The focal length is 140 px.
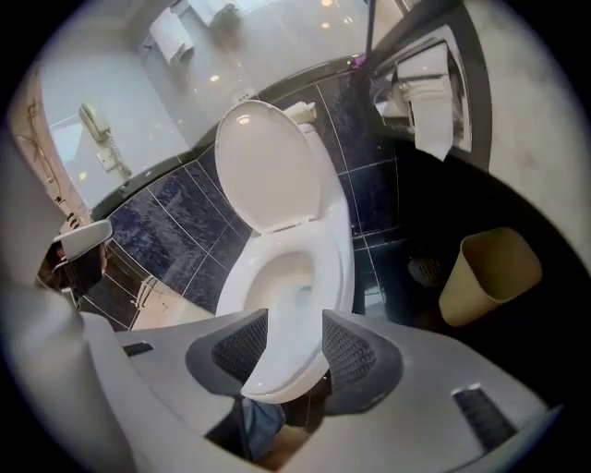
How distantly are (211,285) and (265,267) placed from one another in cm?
35.2

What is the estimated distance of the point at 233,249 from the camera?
0.77m

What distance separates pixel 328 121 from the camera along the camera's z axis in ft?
1.48

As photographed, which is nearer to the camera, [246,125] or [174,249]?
[246,125]

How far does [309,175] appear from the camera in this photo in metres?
0.39

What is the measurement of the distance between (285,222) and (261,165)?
205 mm

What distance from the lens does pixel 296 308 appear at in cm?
48.0

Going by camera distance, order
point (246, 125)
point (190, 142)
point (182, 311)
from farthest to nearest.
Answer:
point (190, 142), point (182, 311), point (246, 125)

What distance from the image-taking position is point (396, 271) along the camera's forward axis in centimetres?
57.2

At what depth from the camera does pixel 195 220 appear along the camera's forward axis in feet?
1.91

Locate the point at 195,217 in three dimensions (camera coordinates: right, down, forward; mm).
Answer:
(-485, -112, 584)

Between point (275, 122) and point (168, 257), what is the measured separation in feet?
2.02

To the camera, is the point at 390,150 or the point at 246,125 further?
the point at 390,150

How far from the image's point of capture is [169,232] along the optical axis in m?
0.46

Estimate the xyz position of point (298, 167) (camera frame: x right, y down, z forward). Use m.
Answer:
(0.008, -0.217, 0.387)

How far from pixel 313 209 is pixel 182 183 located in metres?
0.63

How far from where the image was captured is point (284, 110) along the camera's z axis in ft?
1.43

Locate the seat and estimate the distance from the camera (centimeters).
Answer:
[328, 259], 32.2 centimeters
